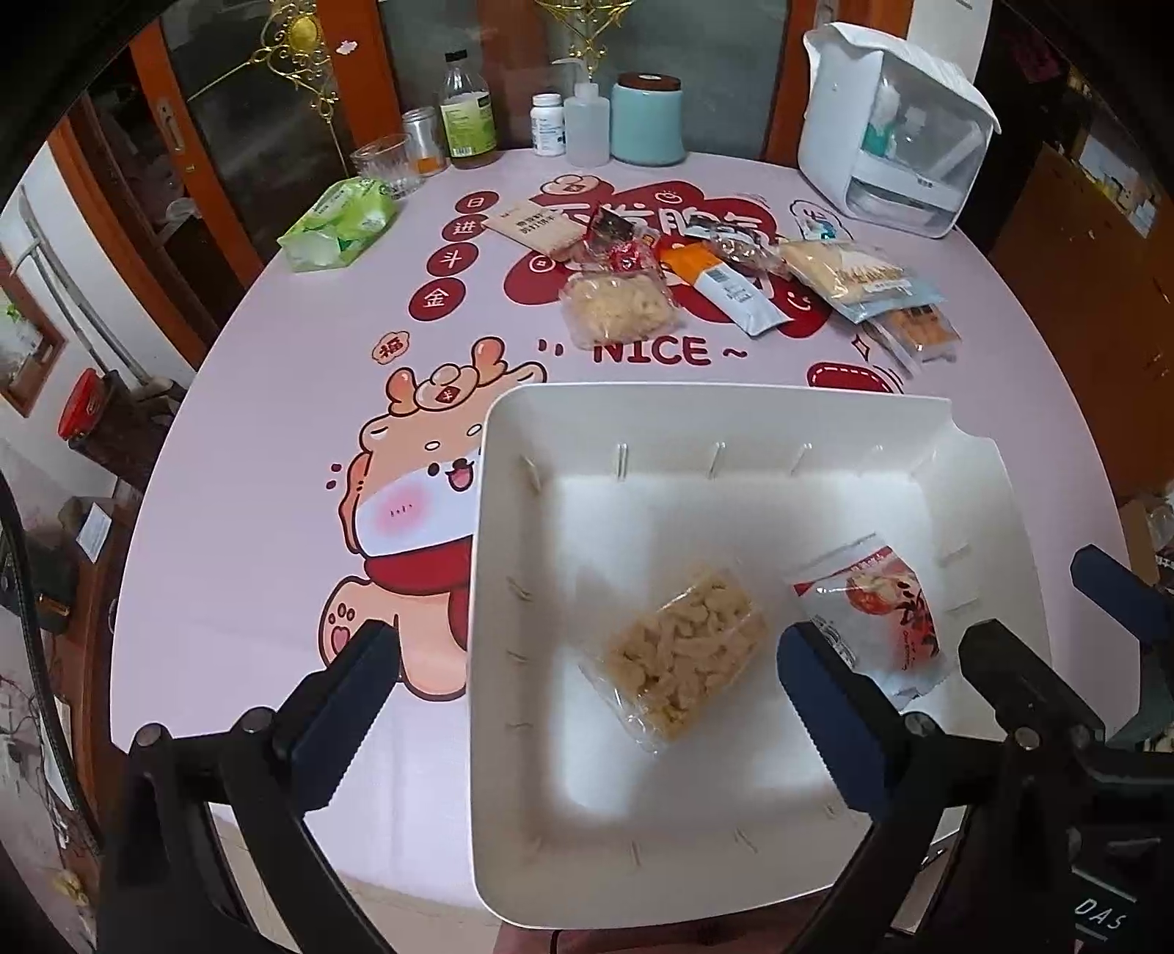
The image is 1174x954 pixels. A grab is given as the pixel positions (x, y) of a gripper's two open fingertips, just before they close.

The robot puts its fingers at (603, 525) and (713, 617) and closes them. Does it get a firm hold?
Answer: No

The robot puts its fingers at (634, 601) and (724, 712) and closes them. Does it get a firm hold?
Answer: Yes

